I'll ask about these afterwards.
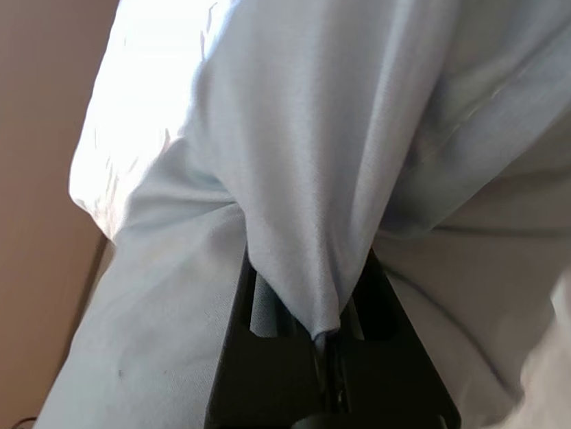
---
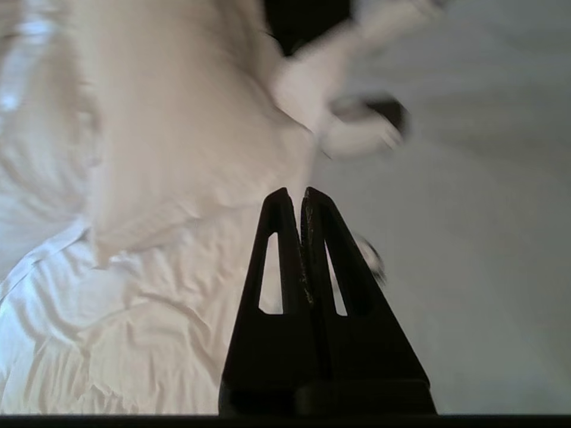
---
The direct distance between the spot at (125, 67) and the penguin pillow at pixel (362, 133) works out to 0.55 meters.
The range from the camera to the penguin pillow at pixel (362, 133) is 0.35 meters.
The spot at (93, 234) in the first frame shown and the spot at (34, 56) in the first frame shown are 0.82 meters apart.
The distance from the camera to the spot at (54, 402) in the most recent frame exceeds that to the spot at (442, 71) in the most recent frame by 0.43 meters.
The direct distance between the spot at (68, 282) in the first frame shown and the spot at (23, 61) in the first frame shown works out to 1.00 meters.
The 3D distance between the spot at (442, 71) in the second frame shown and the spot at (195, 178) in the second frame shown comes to 0.46 meters.
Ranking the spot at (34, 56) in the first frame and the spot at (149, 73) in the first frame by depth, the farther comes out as the spot at (34, 56) in the first frame.
